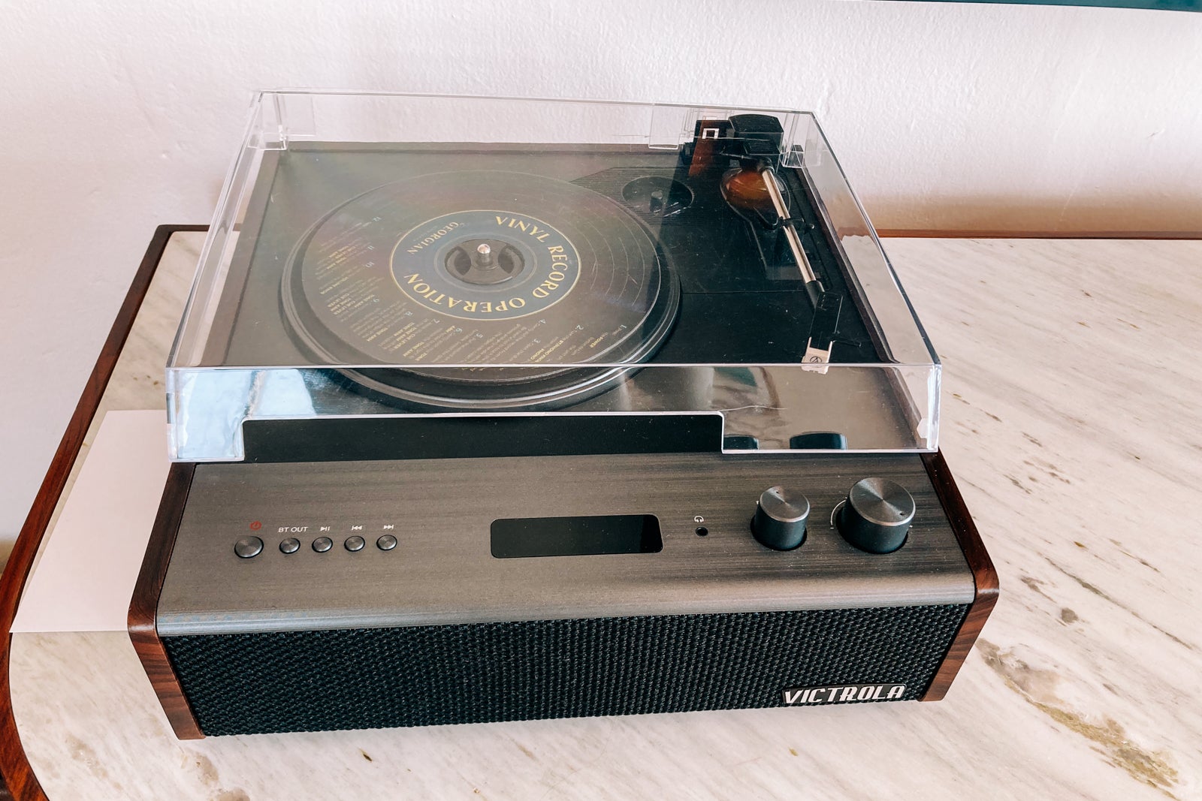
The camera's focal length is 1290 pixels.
Input: How far into the scene is the record player, counting from the camera?
1. 1159 millimeters
2. 606 millimeters
Output: 2
Input: 200 millimeters of clearance, enough for the record player?
1. No
2. Yes
Output: 1
Input: Out of the black mesh fabric grille at (548, 666) and the digital display screen, which has the greater longest dimension?
1. the black mesh fabric grille
2. the digital display screen
Output: 1
